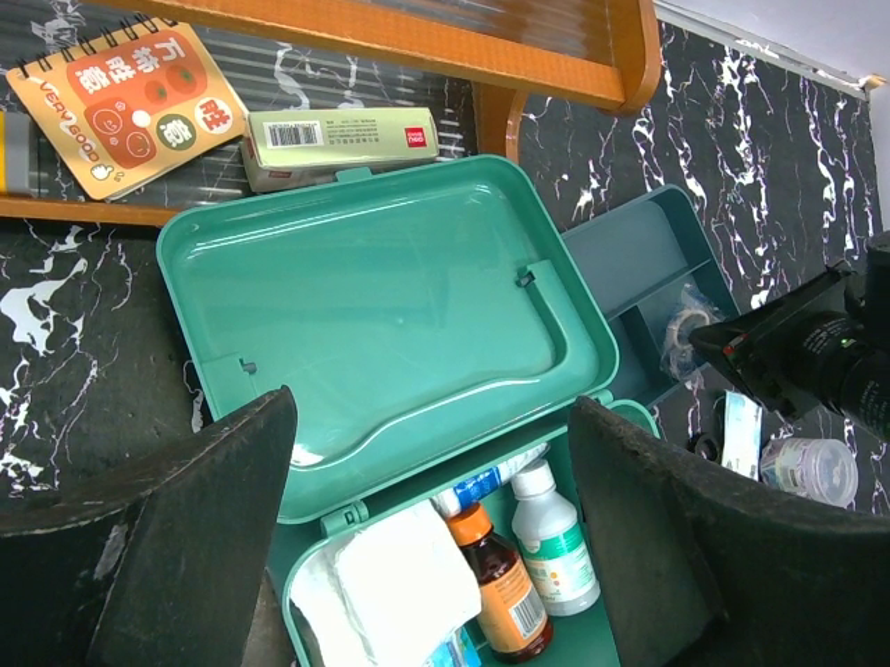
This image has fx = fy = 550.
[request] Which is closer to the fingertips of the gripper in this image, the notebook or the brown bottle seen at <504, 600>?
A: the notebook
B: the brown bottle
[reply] B: the brown bottle
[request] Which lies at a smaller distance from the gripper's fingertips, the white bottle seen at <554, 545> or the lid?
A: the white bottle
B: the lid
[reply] B: the lid
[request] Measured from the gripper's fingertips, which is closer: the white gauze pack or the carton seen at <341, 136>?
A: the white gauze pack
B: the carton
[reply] A: the white gauze pack
